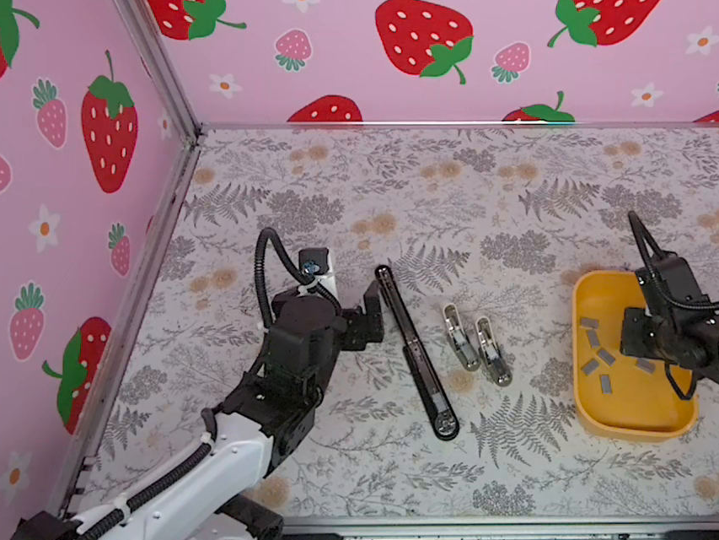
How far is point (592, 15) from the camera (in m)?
1.084
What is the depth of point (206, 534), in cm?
61.1
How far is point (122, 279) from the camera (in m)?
1.037
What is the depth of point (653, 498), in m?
0.809
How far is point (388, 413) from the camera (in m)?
0.880
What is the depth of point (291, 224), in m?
1.092
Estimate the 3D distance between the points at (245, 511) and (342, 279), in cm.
40.5
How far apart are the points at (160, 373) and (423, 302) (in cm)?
40.6
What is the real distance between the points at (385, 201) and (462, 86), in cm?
27.3
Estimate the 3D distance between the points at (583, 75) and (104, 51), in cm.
83.7
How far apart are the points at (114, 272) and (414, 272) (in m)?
0.494
